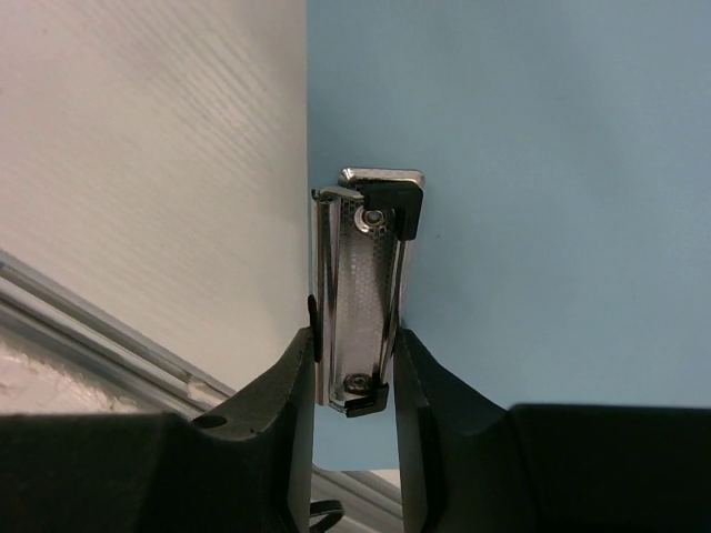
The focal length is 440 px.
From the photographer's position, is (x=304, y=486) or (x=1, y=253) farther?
(x=1, y=253)

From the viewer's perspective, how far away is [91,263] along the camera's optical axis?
18.2 cm

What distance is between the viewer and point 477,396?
86 millimetres

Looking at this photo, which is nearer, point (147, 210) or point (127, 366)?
point (147, 210)

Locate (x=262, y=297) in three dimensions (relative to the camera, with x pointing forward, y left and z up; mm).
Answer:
(201, 45, -13)

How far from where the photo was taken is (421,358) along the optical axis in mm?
111

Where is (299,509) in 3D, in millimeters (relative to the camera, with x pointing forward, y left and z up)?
(87, 12, -48)

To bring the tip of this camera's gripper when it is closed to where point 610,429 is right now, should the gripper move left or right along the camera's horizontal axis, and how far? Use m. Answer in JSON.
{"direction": "right", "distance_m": 0.022}

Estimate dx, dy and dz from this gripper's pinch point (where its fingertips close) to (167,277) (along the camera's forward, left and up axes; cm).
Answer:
(4.1, 8.2, 2.0)

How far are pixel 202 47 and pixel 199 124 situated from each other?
0.086 ft

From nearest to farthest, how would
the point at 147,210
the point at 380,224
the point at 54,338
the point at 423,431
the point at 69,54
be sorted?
the point at 423,431 < the point at 380,224 < the point at 69,54 < the point at 147,210 < the point at 54,338

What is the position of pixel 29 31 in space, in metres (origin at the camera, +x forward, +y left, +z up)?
(0.137, 0.105, 0.075)

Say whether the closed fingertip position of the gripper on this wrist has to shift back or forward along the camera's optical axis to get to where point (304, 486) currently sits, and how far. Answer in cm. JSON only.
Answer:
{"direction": "back", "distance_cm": 5.3}

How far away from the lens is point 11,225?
0.169 m

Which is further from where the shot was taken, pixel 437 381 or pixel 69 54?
pixel 69 54

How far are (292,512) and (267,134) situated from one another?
0.422ft

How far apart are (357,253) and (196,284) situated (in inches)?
4.13

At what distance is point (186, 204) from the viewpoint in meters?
0.173

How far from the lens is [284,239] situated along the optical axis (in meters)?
0.186

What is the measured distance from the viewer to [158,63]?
146 millimetres

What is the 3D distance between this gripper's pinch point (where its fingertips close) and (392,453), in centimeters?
7.8

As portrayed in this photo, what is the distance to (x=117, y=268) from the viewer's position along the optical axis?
184mm

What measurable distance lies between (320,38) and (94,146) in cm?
9.1

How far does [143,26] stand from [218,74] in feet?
0.085

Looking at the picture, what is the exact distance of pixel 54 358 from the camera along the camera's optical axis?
0.201 metres

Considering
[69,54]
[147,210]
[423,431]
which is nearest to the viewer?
[423,431]
